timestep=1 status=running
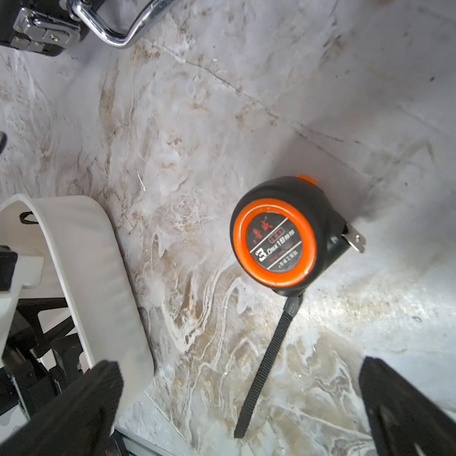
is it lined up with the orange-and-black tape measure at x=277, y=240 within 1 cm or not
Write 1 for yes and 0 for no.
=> 0
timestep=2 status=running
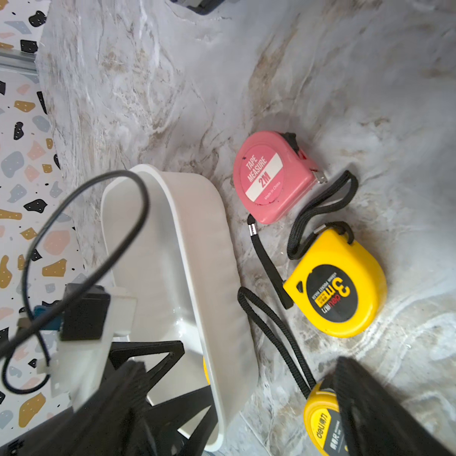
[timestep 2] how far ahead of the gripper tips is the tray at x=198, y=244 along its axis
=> Along the tool axis, the tray at x=198, y=244 sits beyond the tool tip by 11.4 cm.
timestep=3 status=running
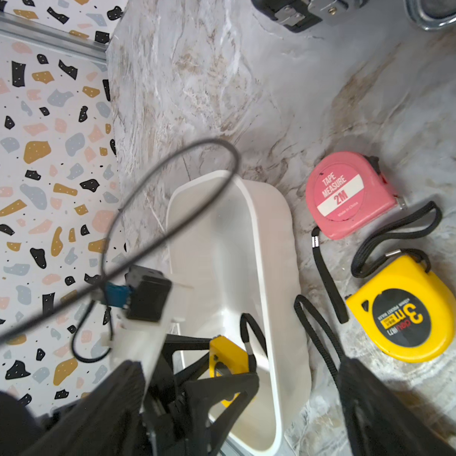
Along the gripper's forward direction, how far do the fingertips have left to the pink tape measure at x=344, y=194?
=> The forward distance from the fingertips along the tool axis to the pink tape measure at x=344, y=194 is 12.2 cm.
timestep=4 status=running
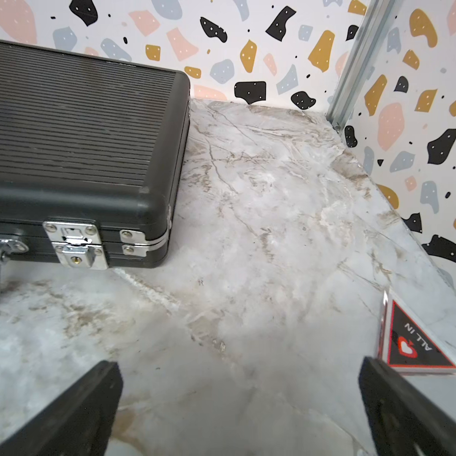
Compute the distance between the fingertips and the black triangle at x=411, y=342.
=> The distance from the fingertips to the black triangle at x=411, y=342 is 15.6 cm.
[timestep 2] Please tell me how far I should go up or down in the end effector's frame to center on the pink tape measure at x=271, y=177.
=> In the gripper frame, the vertical correction needed to align with the pink tape measure at x=271, y=177 is 3.5 cm up.
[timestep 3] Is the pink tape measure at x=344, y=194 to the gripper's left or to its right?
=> The side of the gripper that the pink tape measure at x=344, y=194 is on is the right.
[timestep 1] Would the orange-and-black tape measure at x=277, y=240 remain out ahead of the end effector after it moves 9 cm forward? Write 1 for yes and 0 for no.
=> 0
